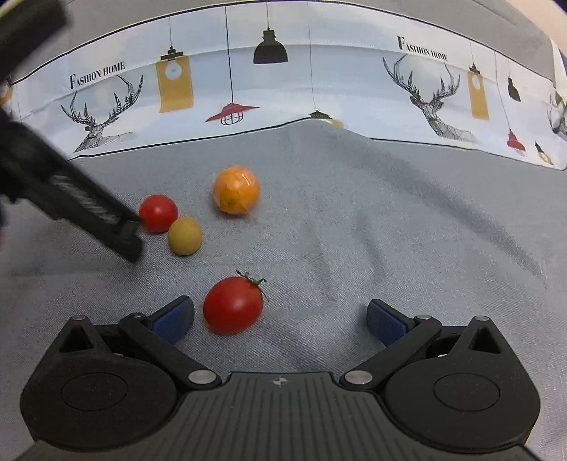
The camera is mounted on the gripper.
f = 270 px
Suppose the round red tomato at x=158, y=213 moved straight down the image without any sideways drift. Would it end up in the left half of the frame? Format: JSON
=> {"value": "yes"}
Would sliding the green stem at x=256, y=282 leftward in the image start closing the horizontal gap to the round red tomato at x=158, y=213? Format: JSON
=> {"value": "yes"}
